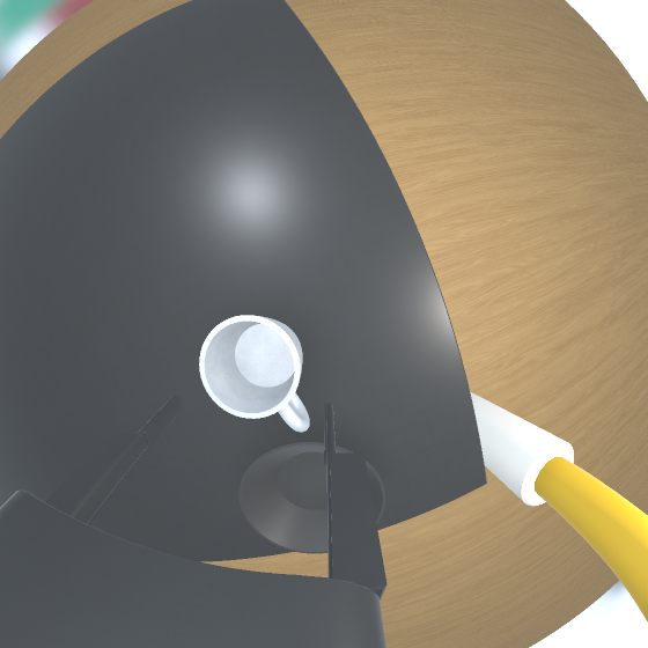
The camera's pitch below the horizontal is 88 deg.
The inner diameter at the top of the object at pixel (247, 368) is 2.5 in.
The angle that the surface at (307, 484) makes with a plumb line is 90 deg.
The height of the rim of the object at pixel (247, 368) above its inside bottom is 2.5 in.
